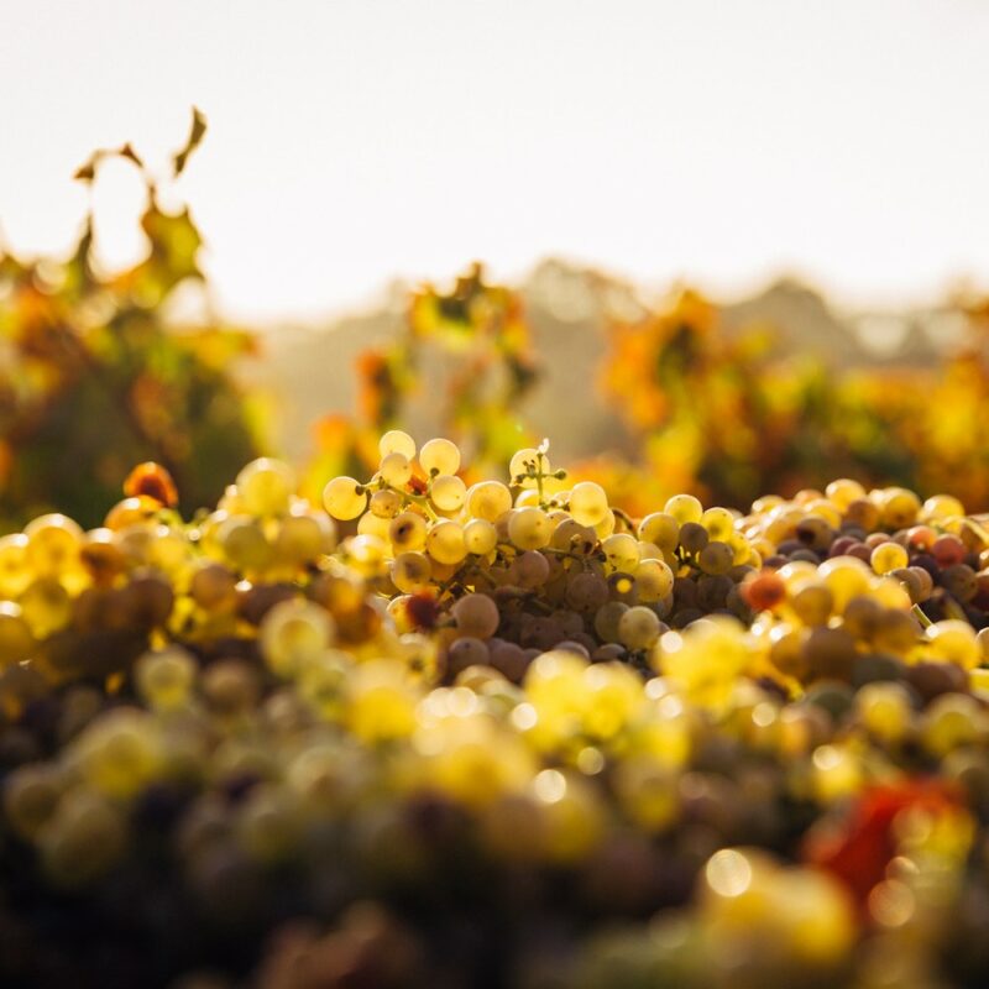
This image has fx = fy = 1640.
Q: Given the red object among grapes at pixel (873, 832) and the single round grape at pixel (294, 636), return the one farther from the camera.
A: single round grape
Q: Give me the width of the single round grape at pixel (294, 636), please. In metres, please. Number only.
A: 0.013
